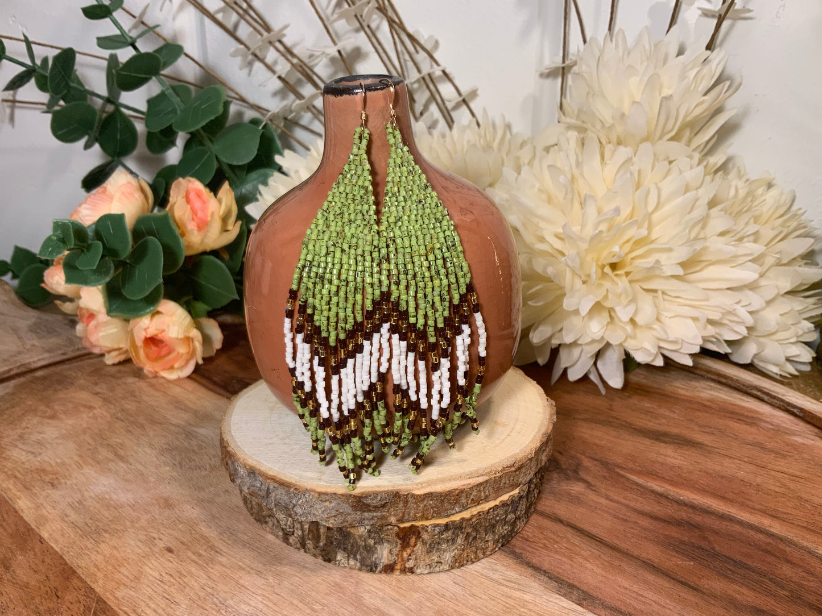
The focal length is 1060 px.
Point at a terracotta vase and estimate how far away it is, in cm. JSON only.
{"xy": [310, 198], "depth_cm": 27.8}
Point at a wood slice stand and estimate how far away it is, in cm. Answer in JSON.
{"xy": [393, 499], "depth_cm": 27.8}
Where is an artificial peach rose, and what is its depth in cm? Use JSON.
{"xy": [116, 199], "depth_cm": 37.0}
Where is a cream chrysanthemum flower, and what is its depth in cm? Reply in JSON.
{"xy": [623, 258], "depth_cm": 33.2}
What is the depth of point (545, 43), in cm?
40.2
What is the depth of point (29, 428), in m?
0.35
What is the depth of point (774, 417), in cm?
34.6
